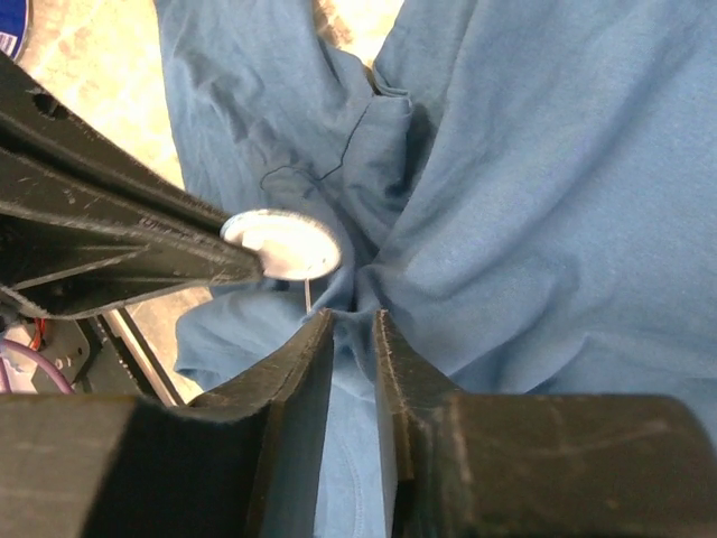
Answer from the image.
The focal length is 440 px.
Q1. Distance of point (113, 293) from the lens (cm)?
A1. The depth is 16.6 centimetres.

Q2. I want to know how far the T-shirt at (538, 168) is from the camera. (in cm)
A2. Looks like 17.4 centimetres.

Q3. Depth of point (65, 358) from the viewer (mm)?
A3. That's 376 millimetres.

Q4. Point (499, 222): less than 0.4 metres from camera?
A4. yes

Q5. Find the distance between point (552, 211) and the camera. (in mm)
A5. Approximately 191 millimetres.

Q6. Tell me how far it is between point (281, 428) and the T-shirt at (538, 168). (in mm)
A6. 144 millimetres

